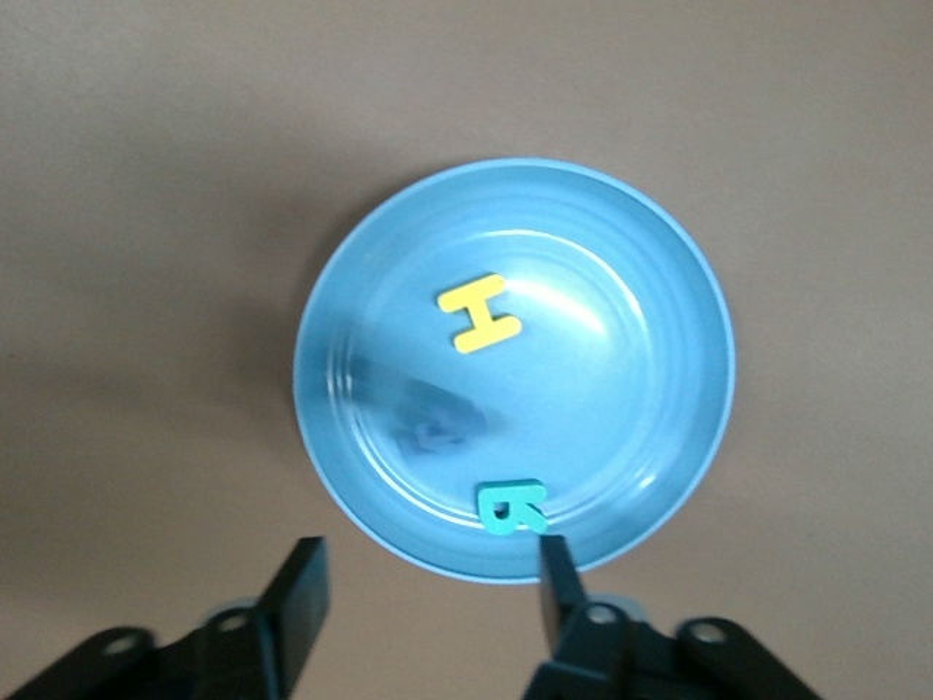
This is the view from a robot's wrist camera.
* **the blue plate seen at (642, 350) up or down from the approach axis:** up
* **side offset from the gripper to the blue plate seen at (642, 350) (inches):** right by 4
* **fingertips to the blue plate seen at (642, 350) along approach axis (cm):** 11
